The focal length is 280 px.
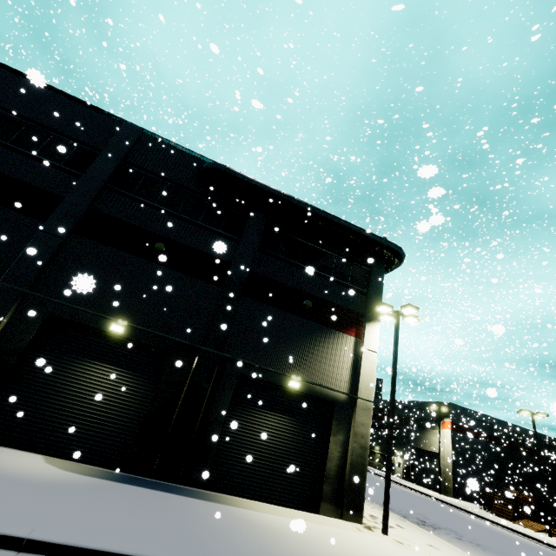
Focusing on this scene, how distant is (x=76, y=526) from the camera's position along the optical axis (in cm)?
581

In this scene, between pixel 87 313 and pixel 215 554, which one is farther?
pixel 87 313

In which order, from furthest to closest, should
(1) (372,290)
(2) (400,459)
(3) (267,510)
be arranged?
(2) (400,459), (1) (372,290), (3) (267,510)

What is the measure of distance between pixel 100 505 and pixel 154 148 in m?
15.4

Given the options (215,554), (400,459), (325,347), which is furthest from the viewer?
(400,459)

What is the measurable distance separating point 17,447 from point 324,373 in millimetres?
12113

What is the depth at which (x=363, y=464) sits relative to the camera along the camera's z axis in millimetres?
12711

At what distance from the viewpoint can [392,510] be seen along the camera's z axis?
59.0ft

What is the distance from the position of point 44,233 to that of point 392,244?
57.5 feet

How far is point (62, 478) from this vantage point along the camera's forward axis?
7992mm

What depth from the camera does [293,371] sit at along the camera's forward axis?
13.4m

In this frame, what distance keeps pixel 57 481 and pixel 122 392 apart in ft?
11.9

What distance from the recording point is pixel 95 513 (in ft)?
21.4

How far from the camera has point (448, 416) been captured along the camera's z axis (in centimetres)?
3781

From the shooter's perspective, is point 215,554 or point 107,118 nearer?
point 215,554

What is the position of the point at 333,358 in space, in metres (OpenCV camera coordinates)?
(2.84, 4.14, 14.32)

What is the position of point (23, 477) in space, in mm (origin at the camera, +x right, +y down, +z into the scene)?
(-6716, 5270, 7348)

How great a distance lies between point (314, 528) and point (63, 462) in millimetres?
8798

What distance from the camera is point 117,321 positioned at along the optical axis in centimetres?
1155

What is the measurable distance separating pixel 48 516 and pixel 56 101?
17733 millimetres

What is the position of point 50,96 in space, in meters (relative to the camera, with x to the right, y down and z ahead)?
(-11.69, -9.32, 14.30)

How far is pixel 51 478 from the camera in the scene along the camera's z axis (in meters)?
7.79

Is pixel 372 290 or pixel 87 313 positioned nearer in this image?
pixel 87 313
